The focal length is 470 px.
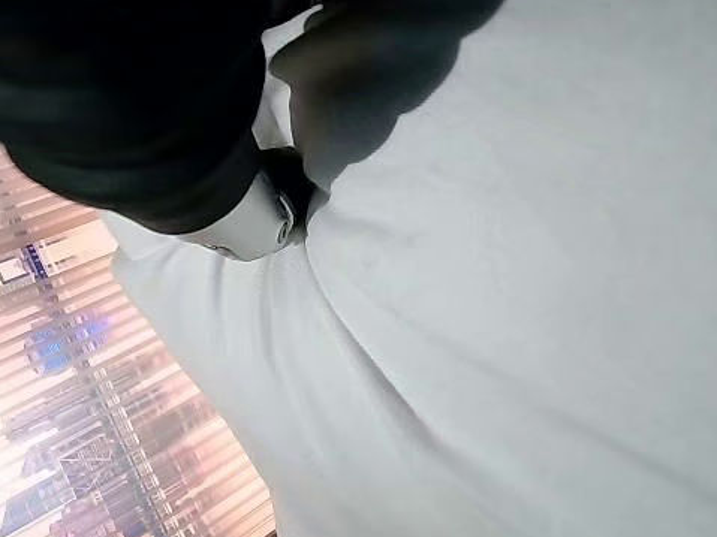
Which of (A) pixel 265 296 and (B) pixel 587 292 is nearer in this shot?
(B) pixel 587 292

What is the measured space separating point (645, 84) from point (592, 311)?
0.131 feet

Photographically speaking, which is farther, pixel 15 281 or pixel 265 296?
pixel 15 281

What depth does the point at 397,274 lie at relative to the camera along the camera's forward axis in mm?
100

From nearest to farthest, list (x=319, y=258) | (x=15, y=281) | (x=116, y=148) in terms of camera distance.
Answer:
1. (x=116, y=148)
2. (x=319, y=258)
3. (x=15, y=281)

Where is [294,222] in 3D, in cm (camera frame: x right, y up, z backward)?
(-1.6, 1.1, -11.4)

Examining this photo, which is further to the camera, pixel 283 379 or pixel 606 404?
pixel 283 379

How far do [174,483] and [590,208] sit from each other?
3.589ft

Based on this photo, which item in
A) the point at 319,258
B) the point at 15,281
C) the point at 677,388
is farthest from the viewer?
the point at 15,281

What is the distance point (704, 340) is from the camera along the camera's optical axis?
8.5 cm

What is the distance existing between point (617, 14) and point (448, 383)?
7.5 cm

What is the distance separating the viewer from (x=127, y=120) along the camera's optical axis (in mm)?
61

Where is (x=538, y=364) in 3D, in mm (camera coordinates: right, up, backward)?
(33, -18, -94)

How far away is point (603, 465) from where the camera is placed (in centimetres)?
9.0

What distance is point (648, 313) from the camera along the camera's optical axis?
8.7 cm

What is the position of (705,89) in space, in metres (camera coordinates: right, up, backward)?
(0.055, 0.029, -0.083)

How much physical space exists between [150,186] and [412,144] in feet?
0.169

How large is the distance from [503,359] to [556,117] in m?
0.046

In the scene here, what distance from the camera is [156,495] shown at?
3.134ft

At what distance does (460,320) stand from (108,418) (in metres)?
1.043

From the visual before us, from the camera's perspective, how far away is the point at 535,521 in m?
0.096

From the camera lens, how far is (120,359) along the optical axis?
971mm

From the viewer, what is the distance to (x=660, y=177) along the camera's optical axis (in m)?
0.086
